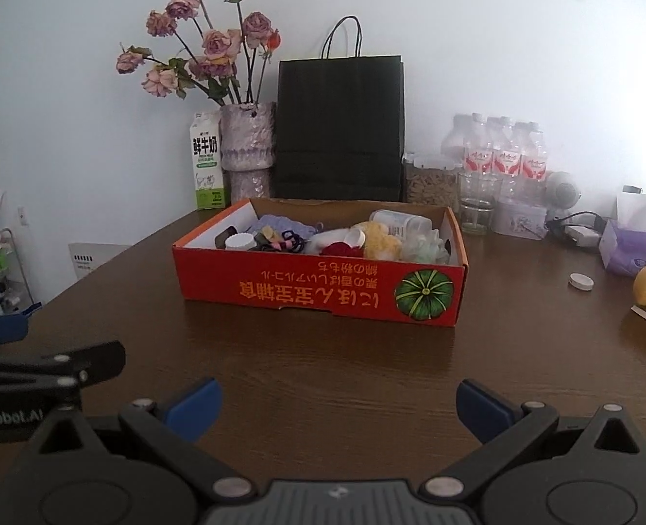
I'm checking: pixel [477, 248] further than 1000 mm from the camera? No.
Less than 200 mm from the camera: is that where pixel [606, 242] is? No.
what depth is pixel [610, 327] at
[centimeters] It's 33.8 cm away.
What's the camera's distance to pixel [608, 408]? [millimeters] About 68 mm.
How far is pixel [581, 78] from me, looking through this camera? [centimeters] It's roughly 56.4 cm from the lens.
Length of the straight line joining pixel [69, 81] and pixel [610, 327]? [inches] They're about 61.0 in apart.
